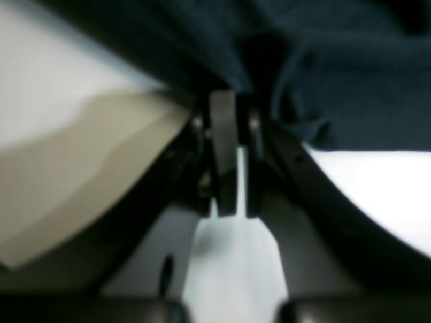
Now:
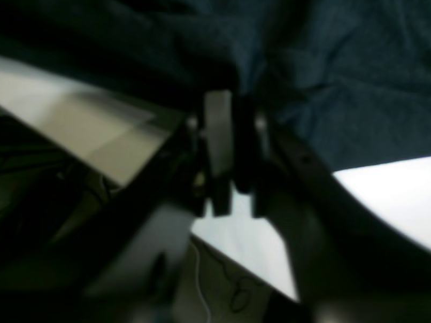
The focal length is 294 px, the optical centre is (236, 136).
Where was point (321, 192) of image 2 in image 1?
on the gripper
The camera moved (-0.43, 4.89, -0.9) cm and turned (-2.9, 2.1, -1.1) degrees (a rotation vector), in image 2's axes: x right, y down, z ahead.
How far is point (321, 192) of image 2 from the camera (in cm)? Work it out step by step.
Match in image 1: it moves with the camera, so can't triangulate
Estimated depth ~ 6.8 cm
